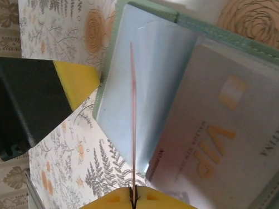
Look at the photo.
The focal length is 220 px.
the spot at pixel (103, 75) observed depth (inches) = 7.1
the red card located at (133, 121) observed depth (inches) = 5.5
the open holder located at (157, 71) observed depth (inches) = 4.8
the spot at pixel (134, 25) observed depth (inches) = 5.4
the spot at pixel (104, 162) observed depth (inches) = 8.0
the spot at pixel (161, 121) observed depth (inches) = 4.5
